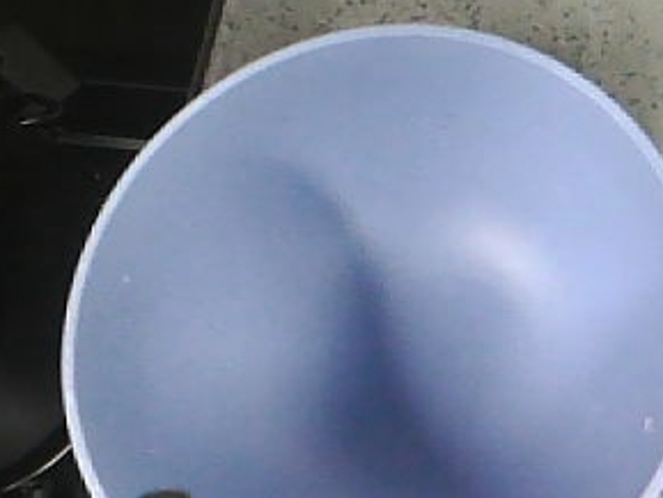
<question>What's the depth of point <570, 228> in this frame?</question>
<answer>Roughly 289 millimetres.</answer>
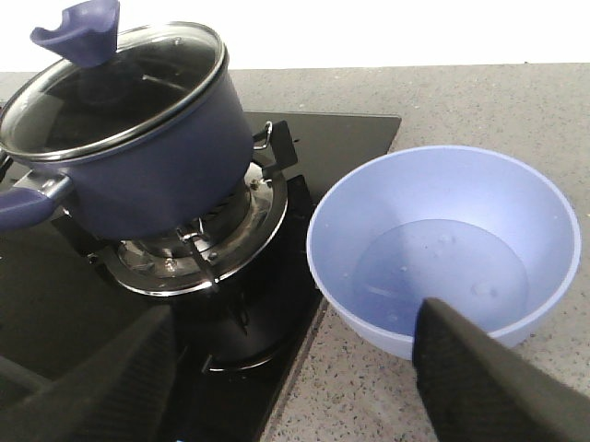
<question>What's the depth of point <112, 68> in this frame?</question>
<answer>Roughly 316 millimetres.</answer>
